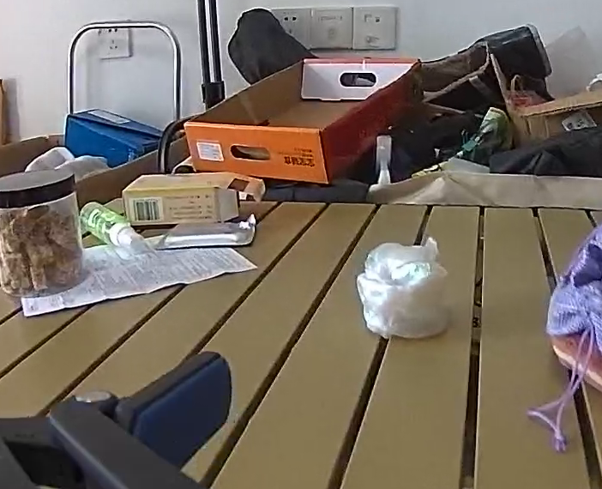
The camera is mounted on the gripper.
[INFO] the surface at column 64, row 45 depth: 1.415 m.
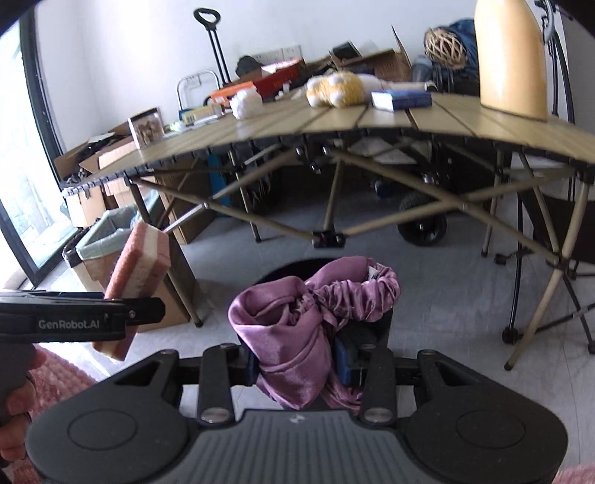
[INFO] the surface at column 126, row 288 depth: 0.165 m.
